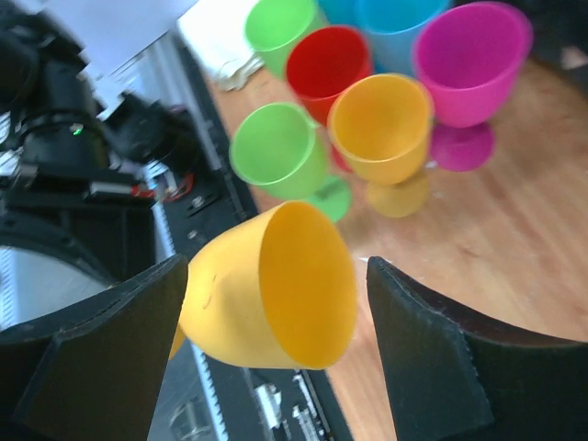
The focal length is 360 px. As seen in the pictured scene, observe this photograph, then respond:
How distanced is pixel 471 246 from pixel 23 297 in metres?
0.736

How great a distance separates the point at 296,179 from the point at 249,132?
0.246 ft

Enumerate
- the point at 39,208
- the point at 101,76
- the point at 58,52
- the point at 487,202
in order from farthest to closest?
the point at 101,76 > the point at 487,202 > the point at 58,52 > the point at 39,208

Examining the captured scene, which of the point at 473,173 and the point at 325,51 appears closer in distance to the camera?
the point at 325,51

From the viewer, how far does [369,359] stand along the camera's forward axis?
1.307 feet

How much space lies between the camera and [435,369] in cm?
8.0

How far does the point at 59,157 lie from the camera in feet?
0.821

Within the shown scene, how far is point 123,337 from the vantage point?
0.092m

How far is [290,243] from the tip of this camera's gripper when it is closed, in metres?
0.035

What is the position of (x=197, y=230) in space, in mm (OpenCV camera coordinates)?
(-142, 18, 538)

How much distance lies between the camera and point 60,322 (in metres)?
0.077

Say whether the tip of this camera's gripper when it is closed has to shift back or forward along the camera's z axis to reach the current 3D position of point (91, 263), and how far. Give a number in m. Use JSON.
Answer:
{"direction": "forward", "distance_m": 0.102}

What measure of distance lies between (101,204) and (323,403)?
321 millimetres

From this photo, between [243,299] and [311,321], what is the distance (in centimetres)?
4.5

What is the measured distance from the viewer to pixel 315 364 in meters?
0.167

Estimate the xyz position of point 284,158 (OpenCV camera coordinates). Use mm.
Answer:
(-8, -66, 399)

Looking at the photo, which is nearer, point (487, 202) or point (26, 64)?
point (26, 64)

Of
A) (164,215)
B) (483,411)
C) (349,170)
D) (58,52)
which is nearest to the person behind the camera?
(483,411)

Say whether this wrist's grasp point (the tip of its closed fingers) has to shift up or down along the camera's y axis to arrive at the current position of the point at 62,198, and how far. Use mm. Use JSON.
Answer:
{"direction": "up", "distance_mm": 33}

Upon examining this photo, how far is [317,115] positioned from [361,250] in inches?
6.91

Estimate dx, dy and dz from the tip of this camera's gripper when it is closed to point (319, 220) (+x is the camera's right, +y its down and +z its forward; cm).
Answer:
(2.2, -1.9, 4.9)

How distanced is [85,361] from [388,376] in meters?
0.089

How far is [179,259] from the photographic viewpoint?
0.455 feet

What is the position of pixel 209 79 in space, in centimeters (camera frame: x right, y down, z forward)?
(-14.6, -24.5, 63.0)

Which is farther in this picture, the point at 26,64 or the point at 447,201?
the point at 447,201

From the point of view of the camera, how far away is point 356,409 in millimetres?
389

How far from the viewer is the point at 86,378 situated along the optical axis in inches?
2.97
